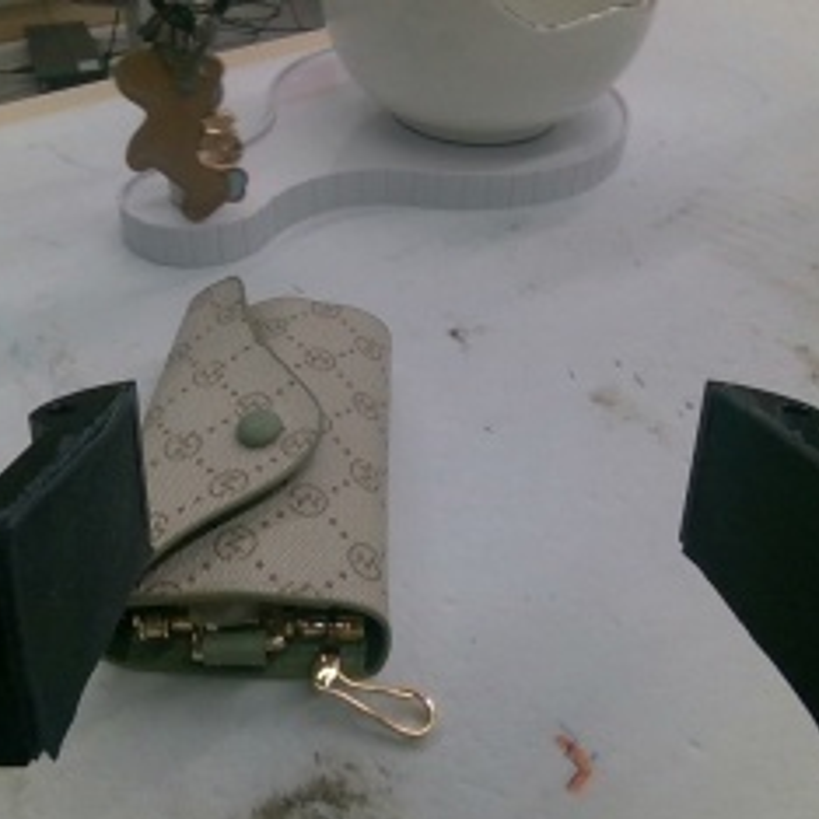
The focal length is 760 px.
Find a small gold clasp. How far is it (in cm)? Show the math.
Pixel: (330, 677)
Edge pixels: (316, 672), (435, 724)
Size in the image = sqrt((435 - 316)^2 + (724 - 672)^2) = 130 px
Physical size: about 2.6 cm
Distance = focal length * physical size / size in the image = 760 * 2.6 / 130 = 15.2 cm
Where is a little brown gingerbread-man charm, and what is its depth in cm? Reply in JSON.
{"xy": [166, 75], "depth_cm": 24.2}
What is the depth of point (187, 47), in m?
0.234
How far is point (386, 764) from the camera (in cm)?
14.7
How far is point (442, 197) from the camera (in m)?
0.310
